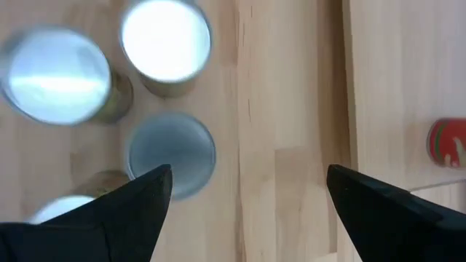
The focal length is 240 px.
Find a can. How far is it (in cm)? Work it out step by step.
Pixel: (63, 87)
Opposite edges: (66, 28), (66, 124)
Size in the image = 124 - 28 = 96 px
True size ≈ 6.5 cm
Distance = focal length · true size / size in the image = 240 · 6.5 / 96 = 16.2 cm
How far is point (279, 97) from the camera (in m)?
0.30
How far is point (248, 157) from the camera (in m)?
0.29
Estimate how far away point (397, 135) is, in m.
0.29
